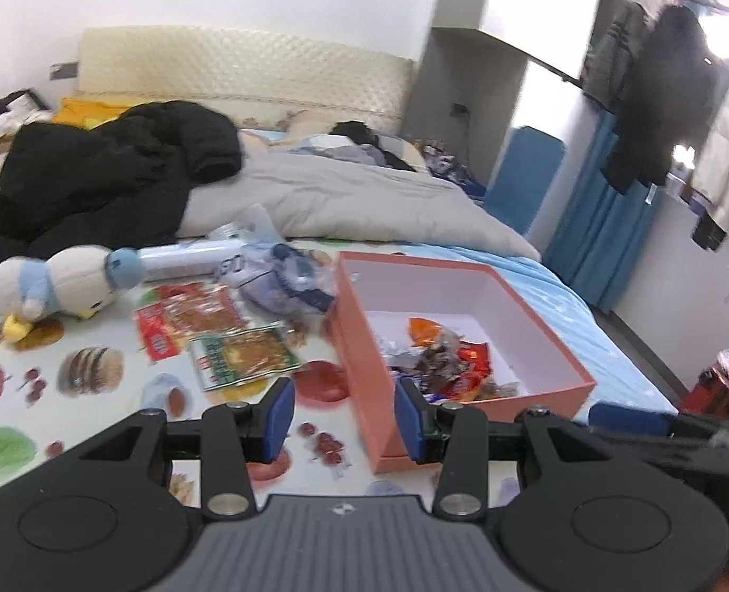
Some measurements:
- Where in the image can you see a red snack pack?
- (183,318)
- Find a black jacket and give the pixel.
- (99,176)
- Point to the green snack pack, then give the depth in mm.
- (241,358), 533 mm
